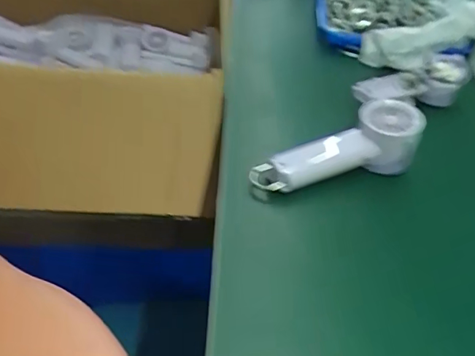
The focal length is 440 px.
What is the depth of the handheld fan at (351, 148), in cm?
46.8
